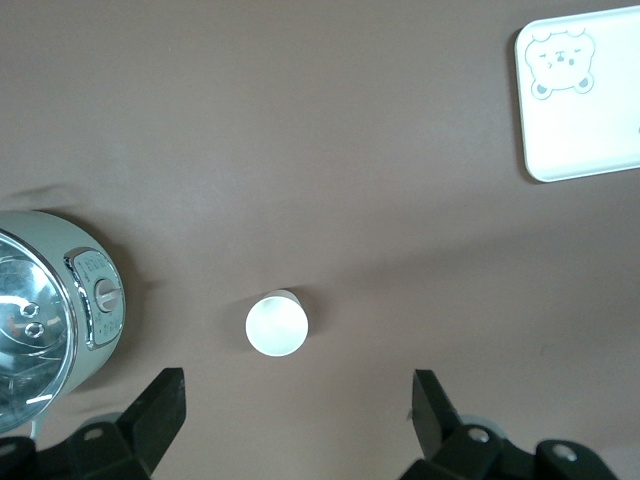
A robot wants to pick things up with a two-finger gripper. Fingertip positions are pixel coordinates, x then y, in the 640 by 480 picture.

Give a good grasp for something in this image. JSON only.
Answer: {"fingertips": [[244, 312], [311, 324]]}

